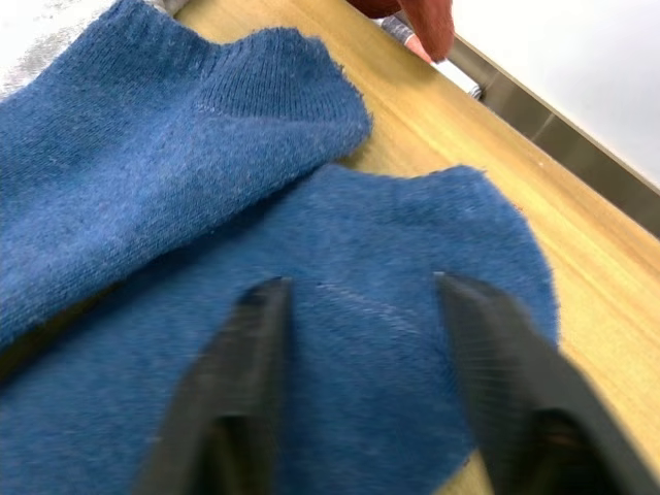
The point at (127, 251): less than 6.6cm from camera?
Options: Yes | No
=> No
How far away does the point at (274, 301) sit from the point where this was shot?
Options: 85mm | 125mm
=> 85mm
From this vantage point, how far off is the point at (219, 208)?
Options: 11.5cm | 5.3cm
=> 11.5cm
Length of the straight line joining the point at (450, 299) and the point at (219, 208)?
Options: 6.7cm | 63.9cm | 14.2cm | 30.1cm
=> 6.7cm
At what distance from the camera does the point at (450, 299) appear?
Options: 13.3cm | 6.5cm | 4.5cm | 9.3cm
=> 9.3cm
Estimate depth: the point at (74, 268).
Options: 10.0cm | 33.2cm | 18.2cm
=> 10.0cm
